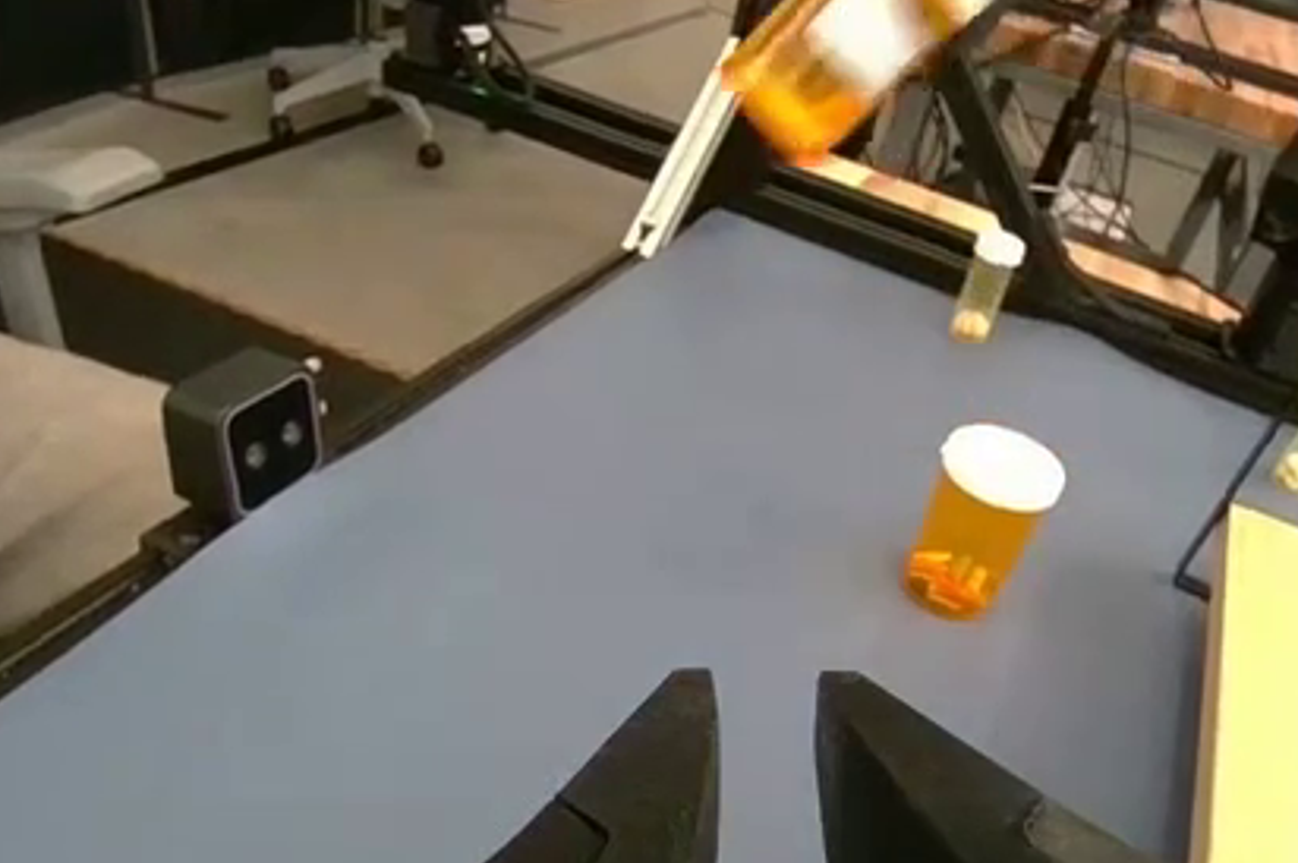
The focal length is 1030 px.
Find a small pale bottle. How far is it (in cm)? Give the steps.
Location: (1000, 247)
Edge pixels: (961, 337), (1007, 230)
Size in pixels = √((1007 − 961)² + (337 − 230)²) = 116 px
Real size ≈ 6.4 cm
Distance from the camera = focal length × real size / size in pixels = 1030 × 6.4 / 116 = 56.8 cm
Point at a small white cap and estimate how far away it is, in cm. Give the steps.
Location: (1000, 464)
Edge pixels: (946, 440), (1059, 496)
Size in pixels = √((1059 − 946)² + (496 − 440)²) = 126 px
Real size ≈ 4.6 cm
Distance from the camera = focal length × real size / size in pixels = 1030 × 4.6 / 126 = 37.6 cm
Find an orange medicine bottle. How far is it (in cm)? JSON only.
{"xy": [811, 102], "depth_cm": 28.2}
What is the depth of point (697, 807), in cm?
7.6
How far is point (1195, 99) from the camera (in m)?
1.41
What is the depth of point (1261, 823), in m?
0.30
